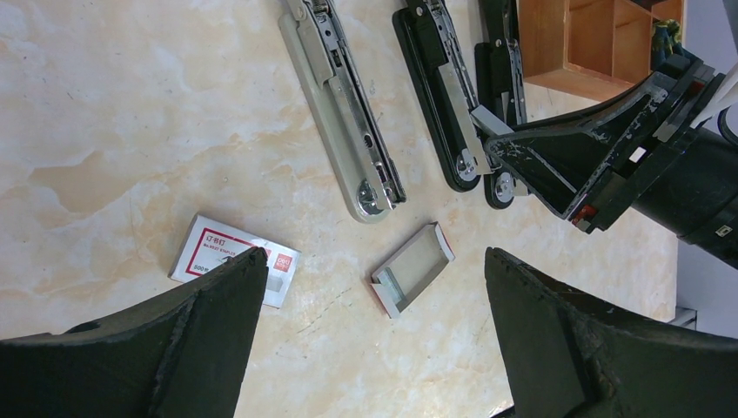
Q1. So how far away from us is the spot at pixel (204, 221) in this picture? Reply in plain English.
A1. The spot at pixel (204, 221) sits 0.210 metres from the camera.

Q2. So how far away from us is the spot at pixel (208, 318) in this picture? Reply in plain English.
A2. The spot at pixel (208, 318) sits 0.096 metres from the camera.

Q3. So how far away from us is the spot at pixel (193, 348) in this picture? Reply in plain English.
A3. The spot at pixel (193, 348) sits 0.089 metres from the camera.

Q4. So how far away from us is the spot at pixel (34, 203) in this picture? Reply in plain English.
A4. The spot at pixel (34, 203) sits 0.180 metres from the camera.

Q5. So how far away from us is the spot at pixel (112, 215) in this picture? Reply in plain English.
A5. The spot at pixel (112, 215) sits 0.198 metres from the camera.

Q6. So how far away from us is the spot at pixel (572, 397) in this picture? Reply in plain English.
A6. The spot at pixel (572, 397) sits 0.084 metres from the camera.

